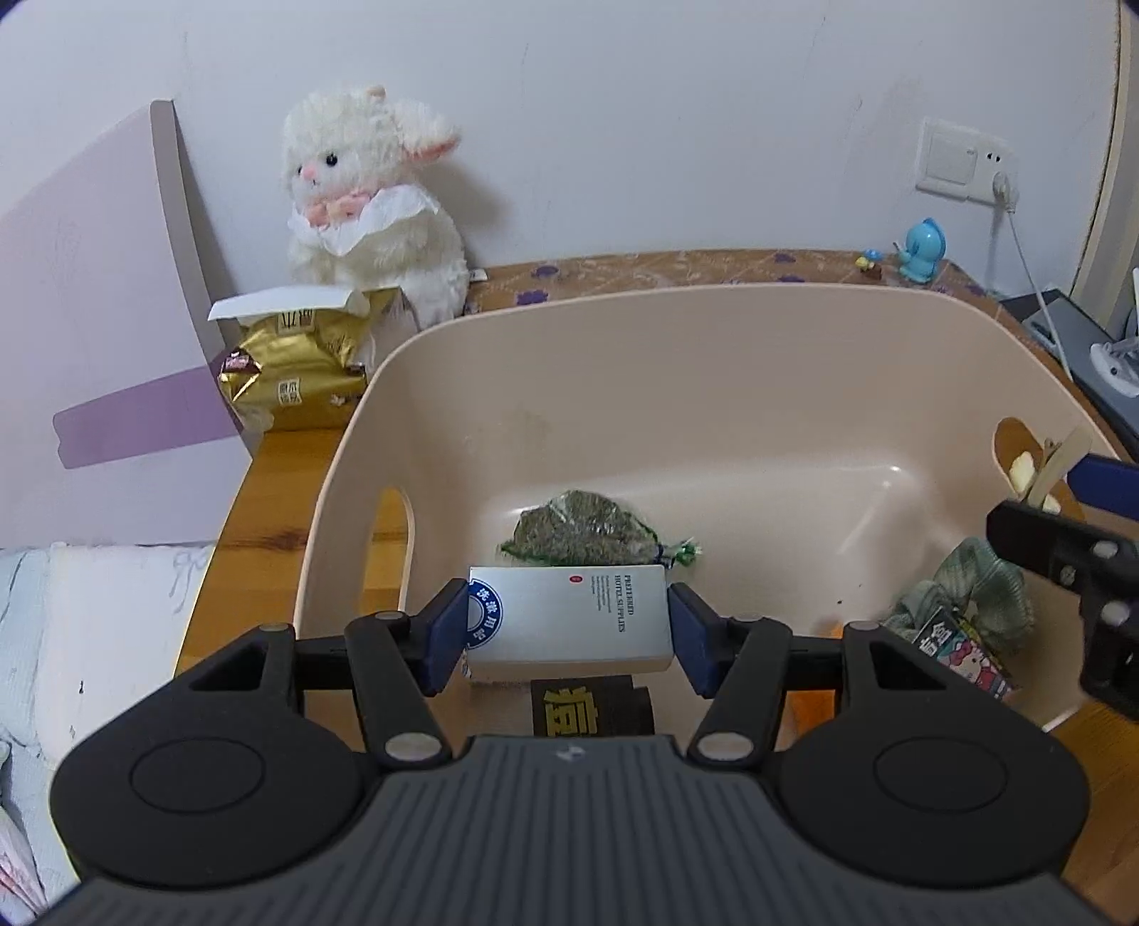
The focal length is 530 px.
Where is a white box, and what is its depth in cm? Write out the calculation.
Location: (539, 622)
Endpoints: (568, 567), (569, 676)
Size in pixels = sqrt((569 - 568)**2 + (676 - 567)**2) = 109 px
Physical size ~ 3.0 cm
Distance from the camera = focal length * physical size / size in pixels = 530 * 3.0 / 109 = 14.6 cm
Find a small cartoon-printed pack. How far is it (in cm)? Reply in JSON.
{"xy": [947, 638], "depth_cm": 16.9}
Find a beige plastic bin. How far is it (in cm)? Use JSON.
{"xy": [812, 432], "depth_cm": 27.5}
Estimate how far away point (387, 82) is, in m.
0.37
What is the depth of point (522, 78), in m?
0.38
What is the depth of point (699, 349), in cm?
23.8
